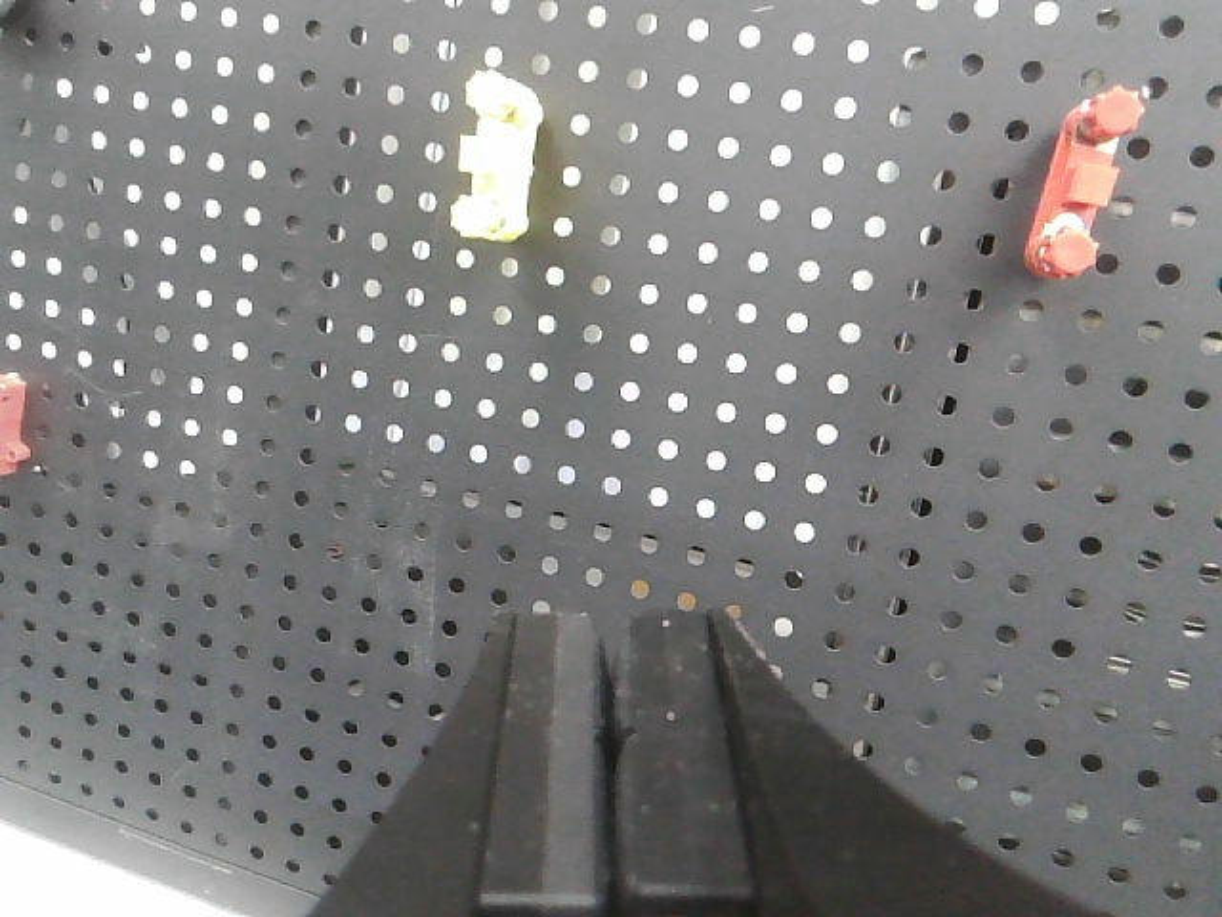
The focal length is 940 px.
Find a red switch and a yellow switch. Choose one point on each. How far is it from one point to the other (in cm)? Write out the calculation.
Red switch: pixel (1081, 184), depth ≈ 25.3 cm
Yellow switch: pixel (495, 155), depth ≈ 28.4 cm
Difference in the image plane ≈ 16.1 cm
Depth difference = 28.4 − 25.3 = 3.1 cm
Distance = √(difference in the image plane² + depth difference²) = √(16.1² + 3.1²) = 16.4 cm
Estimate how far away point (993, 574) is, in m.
0.29
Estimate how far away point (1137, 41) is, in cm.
26.9
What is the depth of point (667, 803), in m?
0.08
